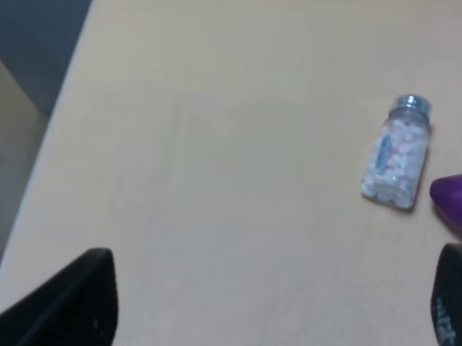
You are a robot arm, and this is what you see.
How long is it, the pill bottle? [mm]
88 mm
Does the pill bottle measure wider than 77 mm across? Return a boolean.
false
